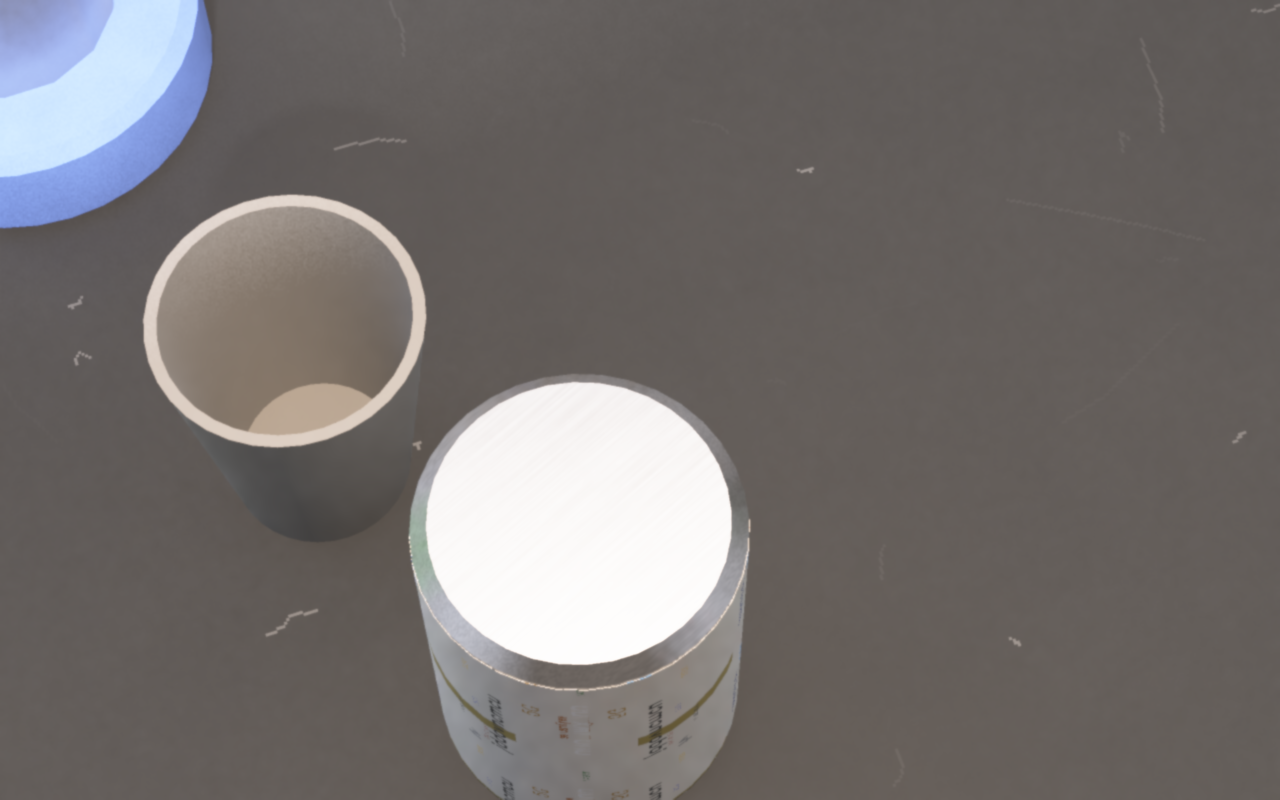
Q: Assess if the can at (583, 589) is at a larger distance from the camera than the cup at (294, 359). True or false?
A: false
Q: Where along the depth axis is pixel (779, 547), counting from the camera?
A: about 0.727 m
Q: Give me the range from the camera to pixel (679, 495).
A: about 0.614 m
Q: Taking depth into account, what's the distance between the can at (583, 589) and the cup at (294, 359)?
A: about 0.157 m
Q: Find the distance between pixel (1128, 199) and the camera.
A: about 0.770 m
